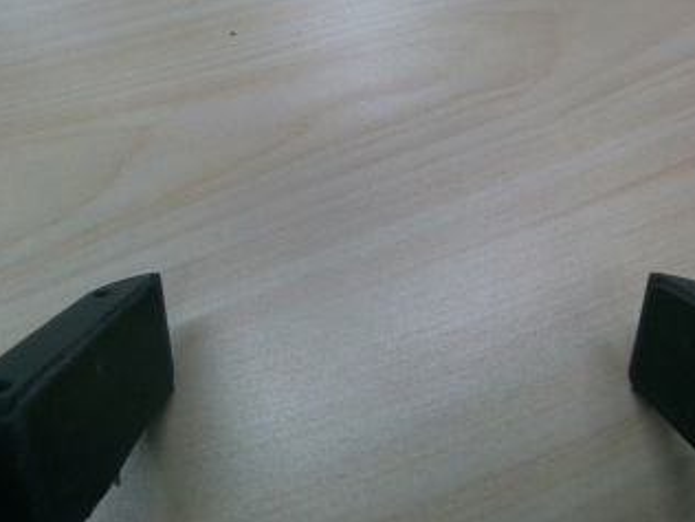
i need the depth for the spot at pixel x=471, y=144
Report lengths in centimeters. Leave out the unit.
13.9

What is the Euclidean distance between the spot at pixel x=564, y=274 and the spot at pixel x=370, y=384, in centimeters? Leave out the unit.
5.8

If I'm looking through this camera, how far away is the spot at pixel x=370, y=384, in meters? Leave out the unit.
0.112

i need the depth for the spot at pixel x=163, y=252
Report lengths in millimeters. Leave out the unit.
123

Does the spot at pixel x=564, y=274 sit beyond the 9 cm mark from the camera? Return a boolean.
True

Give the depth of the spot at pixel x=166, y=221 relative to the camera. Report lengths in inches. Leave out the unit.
5.0

